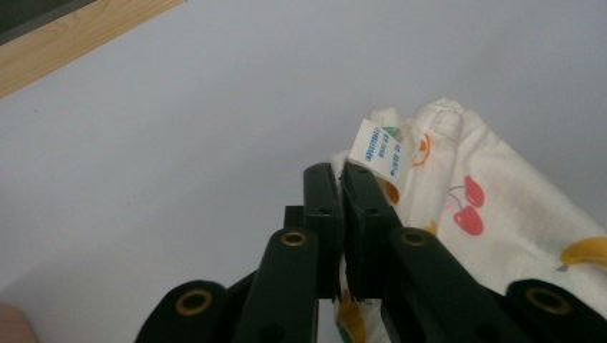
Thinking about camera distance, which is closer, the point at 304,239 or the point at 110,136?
the point at 304,239

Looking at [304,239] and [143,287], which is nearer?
[304,239]

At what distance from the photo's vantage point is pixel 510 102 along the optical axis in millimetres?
264

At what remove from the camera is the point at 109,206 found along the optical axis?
220 millimetres

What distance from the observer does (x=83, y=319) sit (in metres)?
0.189

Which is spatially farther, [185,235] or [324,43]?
[324,43]

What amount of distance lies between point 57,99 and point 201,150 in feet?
0.448

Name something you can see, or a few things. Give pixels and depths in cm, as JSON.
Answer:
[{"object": "white care label", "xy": [380, 150], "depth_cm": 12.8}, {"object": "cloth", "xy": [493, 207], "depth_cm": 14.1}]

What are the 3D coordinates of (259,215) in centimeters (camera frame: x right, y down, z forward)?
(-3.1, 3.1, 21.9)

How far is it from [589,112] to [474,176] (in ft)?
0.649

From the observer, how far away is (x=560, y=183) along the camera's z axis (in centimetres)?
23.1

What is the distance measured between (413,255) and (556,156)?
0.816 ft

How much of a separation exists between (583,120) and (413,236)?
0.282 meters

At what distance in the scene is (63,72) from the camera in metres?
0.272

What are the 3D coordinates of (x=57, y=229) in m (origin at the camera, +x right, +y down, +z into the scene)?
(-0.170, 0.040, 0.213)

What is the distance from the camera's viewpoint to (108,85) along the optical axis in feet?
0.874

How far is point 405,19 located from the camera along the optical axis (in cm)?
30.6

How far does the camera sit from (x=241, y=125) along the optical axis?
25.0 cm
